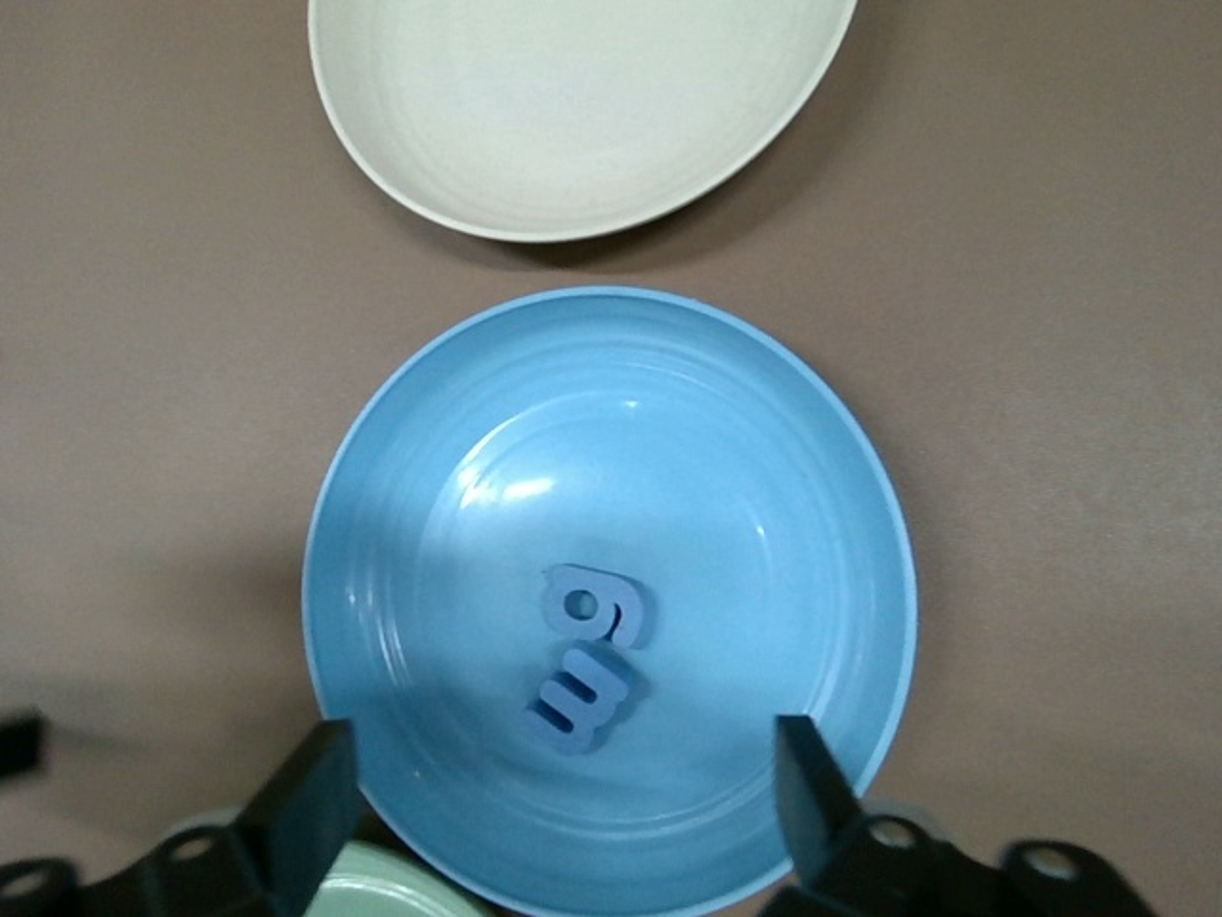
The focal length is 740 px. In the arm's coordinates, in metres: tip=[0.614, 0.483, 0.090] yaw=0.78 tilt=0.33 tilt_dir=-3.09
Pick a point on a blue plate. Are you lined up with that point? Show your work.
Blue plate: at (621, 430)
Spot straight below the gripper: (645, 664)
Error right in the image: about -0.007 m
Error up in the image: about 0.079 m
Image right, in the arm's axes = (cos(yaw), sin(yaw)) = (cos(0.78), sin(0.78)) = (0.711, 0.703)
Image up, in the arm's axes = (-sin(yaw), cos(yaw)) = (-0.703, 0.711)
Move = error right * image right + error up * image up = -0.007 * (0.711, 0.703) + 0.079 * (-0.703, 0.711) = (-0.061, 0.051) m
Goal = tip + move = (0.614, 0.483) + (-0.061, 0.051) = (0.553, 0.534) m
Length of the move = sqrt((-0.061)^2 + 0.051^2) = 0.080 m
Lined up (within 0.02 m)? 0.080 >= 0.02, so no
